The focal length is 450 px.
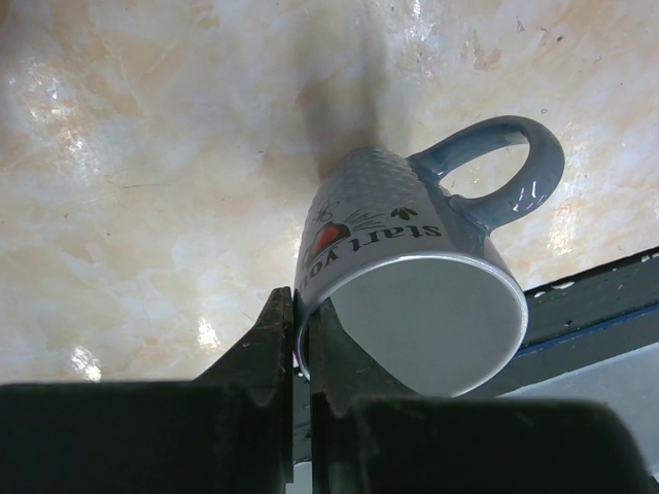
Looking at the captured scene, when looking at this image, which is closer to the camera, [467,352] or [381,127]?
[467,352]

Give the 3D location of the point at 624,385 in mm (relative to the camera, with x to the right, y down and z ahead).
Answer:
(278, 131, 434)

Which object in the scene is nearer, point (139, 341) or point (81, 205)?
point (81, 205)

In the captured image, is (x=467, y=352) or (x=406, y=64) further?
(x=406, y=64)

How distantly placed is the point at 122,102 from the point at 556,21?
177mm

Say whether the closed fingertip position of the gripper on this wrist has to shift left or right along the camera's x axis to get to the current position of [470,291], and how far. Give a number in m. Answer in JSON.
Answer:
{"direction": "right", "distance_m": 0.054}

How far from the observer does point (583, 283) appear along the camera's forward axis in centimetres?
31.5

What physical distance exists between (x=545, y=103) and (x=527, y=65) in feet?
0.08

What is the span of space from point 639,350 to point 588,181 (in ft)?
0.74

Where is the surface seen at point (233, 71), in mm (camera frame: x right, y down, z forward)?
(-37, -66, 166)

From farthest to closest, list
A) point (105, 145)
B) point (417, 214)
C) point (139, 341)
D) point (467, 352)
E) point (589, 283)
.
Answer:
1. point (589, 283)
2. point (139, 341)
3. point (105, 145)
4. point (467, 352)
5. point (417, 214)

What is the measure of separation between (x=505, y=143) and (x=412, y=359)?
0.08m

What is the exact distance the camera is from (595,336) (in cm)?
35.8

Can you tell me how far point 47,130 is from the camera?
0.16m

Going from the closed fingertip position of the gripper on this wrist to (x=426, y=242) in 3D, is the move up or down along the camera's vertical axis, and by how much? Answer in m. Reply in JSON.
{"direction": "up", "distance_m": 0.021}

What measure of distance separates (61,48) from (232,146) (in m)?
0.07

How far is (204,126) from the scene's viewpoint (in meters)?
0.18

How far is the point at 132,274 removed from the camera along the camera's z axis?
21.4cm

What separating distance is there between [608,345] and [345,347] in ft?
1.18

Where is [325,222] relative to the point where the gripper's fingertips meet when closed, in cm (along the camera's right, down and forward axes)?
(0.8, -2.7, -1.0)

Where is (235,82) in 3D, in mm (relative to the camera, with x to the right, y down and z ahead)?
(-36, -63, 169)

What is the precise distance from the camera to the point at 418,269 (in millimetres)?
161

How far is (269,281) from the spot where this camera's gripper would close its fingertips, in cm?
9.4

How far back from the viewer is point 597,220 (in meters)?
0.28

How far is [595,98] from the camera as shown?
21.8 centimetres

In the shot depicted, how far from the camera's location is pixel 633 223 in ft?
0.95

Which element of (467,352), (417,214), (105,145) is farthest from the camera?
(105,145)
